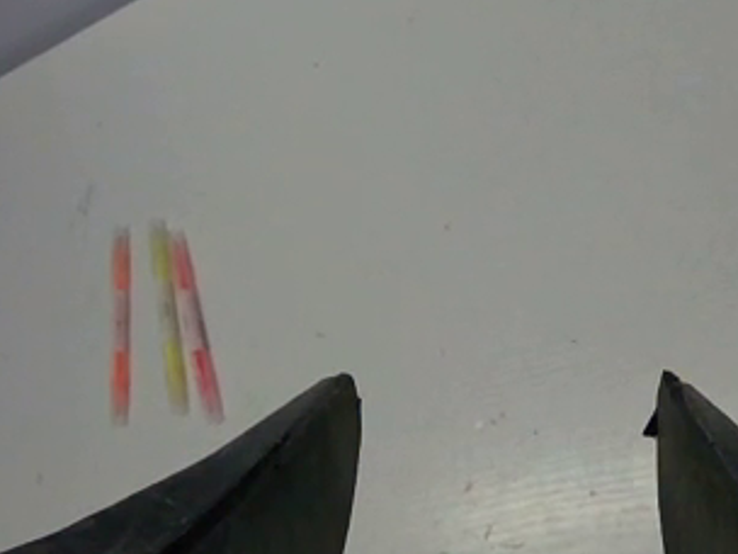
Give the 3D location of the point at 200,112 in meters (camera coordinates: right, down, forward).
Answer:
(-0.122, -0.122, 0.744)

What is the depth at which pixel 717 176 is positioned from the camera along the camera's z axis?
0.46 meters

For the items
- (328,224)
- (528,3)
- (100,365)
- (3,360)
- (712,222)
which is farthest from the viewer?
(3,360)

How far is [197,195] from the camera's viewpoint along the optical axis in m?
0.72

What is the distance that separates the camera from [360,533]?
0.54 metres

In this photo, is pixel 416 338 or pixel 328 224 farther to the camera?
pixel 328 224

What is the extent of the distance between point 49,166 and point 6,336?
146mm

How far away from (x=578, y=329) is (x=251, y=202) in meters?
0.28

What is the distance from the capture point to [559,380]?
1.590 ft

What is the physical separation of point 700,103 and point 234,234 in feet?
1.11

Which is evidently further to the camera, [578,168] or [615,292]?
[578,168]

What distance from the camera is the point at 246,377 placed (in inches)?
24.96

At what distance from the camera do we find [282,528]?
0.11 m

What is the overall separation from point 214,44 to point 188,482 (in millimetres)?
688

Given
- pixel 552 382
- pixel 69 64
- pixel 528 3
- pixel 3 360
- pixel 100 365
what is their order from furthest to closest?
pixel 69 64
pixel 3 360
pixel 100 365
pixel 528 3
pixel 552 382

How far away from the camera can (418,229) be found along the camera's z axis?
57.3 cm

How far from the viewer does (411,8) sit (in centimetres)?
62.9

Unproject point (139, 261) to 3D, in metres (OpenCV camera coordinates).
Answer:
(-0.165, -0.012, 0.741)

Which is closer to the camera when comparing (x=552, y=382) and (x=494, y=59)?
(x=552, y=382)

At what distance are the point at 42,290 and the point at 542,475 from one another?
0.49m

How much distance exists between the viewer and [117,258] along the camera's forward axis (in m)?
0.76

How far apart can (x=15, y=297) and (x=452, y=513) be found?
477mm

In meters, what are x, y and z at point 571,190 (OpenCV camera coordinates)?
(0.110, -0.047, 0.510)
